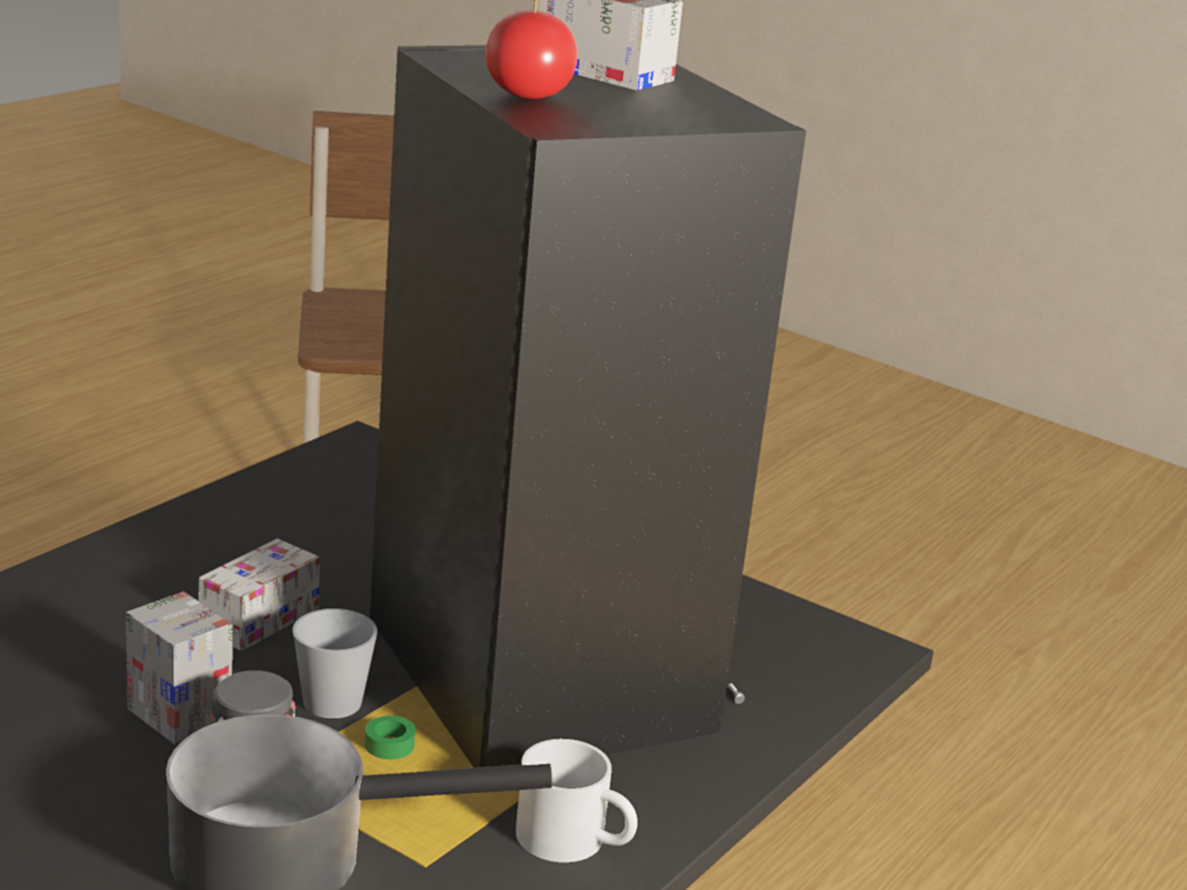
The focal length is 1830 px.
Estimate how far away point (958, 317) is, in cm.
497.0
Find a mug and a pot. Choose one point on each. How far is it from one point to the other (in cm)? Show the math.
Mug: pixel (570, 812), depth ≈ 165.6 cm
Pot: pixel (285, 789), depth ≈ 171.1 cm
Difference across the image ≈ 26.7 cm
Depth difference = 171.1 - 165.6 = 5.5 cm
Distance = √(difference across the image² + depth difference²) = √(26.7² + 5.5²) = 27.3 cm
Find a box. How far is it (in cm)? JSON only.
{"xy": [622, 39], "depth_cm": 170.1}
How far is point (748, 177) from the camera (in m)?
1.62
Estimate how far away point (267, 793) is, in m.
1.71
